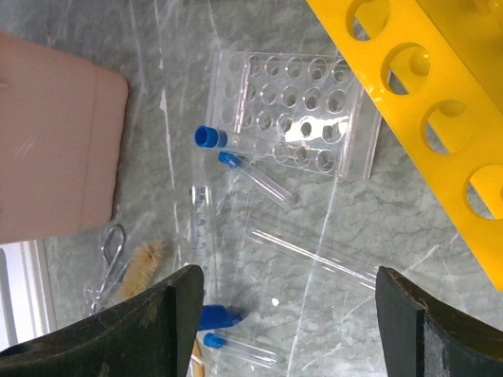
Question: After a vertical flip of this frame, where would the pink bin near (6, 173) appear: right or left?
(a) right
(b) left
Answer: b

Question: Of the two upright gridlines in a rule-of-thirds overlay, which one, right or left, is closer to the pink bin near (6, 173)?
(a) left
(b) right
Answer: a

